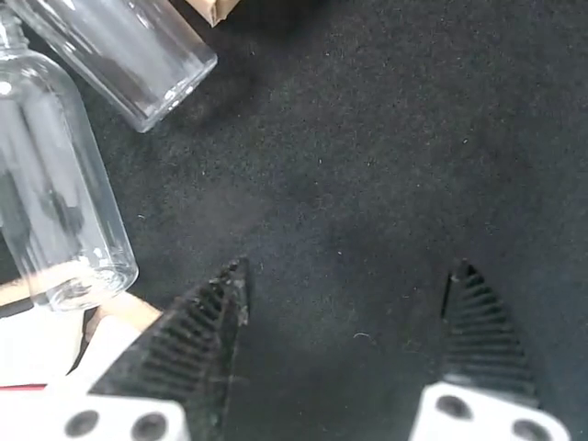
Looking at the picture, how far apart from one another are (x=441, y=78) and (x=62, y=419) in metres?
0.19

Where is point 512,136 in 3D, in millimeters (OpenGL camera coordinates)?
(111, 40, -207)

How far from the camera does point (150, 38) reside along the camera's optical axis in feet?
0.46

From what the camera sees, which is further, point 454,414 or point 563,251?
point 563,251

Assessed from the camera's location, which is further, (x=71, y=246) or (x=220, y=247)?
(x=220, y=247)

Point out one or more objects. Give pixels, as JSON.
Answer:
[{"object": "cardboard box", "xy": [213, 8]}]

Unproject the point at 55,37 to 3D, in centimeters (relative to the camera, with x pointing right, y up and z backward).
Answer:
(-7.6, 5.9, -13.7)

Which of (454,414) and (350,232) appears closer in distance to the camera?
(454,414)

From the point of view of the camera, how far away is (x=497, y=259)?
22.9 centimetres

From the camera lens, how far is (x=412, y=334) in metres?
0.24

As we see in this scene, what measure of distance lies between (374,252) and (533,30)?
0.13m

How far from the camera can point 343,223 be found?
8.21 inches

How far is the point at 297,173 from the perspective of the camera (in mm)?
197

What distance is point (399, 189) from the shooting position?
207mm

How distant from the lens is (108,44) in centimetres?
13.8

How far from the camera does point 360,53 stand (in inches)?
7.27

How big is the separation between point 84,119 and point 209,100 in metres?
0.05

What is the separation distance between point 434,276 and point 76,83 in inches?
7.65
